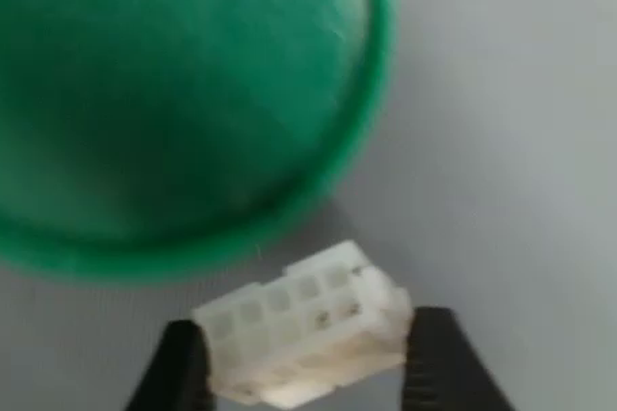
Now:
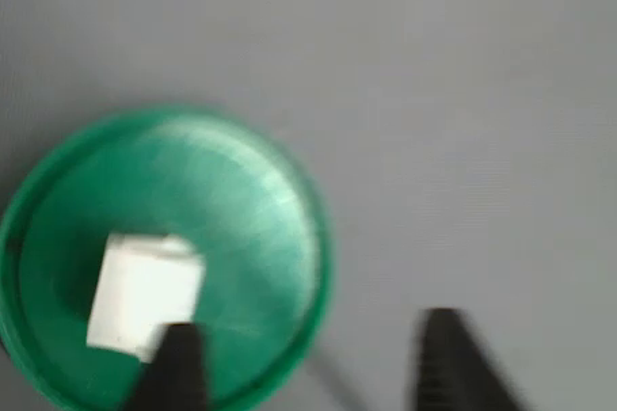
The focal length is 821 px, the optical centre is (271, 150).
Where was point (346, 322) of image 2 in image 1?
[388, 104]
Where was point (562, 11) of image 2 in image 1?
out of view
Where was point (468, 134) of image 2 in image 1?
out of view
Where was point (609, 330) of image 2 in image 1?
out of view
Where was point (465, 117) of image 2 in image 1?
out of view
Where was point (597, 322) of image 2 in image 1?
out of view
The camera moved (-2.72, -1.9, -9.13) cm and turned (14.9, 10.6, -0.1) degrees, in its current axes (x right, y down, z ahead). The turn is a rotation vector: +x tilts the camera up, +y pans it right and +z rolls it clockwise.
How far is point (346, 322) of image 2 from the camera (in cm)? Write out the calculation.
Match in image 1: (388, 104)
Lens distortion: small
Corrected for the turn = (388, 104) rotated by (-14.9, -10.6, 0.1) degrees = (235, 320)
Disparity in x = 235 − 346 = -111 px
Pixels from centre = 235 − 271 = -36 px
Depth = (focal length × move right − pixels from centre × move ahead) / disparity = (821 × (-2.72) − (-36) × (-9.13)) / (-111) = (-2233.12 − 328.68) / (-111) = -2561.8 / (-111) = 23.1 cm
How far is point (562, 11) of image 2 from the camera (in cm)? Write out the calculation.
Match in image 1: out of view, so can't triangulate
Estimated depth ≈ 22.3 cm
